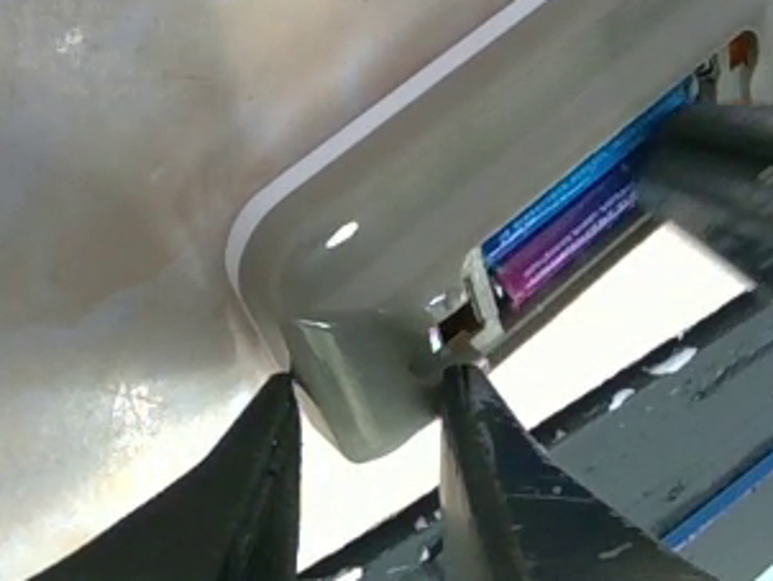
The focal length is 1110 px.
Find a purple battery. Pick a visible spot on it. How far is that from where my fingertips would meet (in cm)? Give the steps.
Where the fingertips would meet: at (376, 392), depth ≈ 14.9 cm
Purple battery: at (559, 246), depth ≈ 15.2 cm
Ahead = object depth - fingertip depth = 15.2 - 14.9 = 0.3 cm
Right of the fingertips ≈ 2.5 cm
Down from the fingertips ≈ -2.0 cm
Distance = √(ahead² + right² + down²) = √(0.3² + 2.5² + (-2.0)²) = 3.2 cm
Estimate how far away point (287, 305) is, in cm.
13.1
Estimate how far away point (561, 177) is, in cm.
14.5
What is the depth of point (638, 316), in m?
0.22
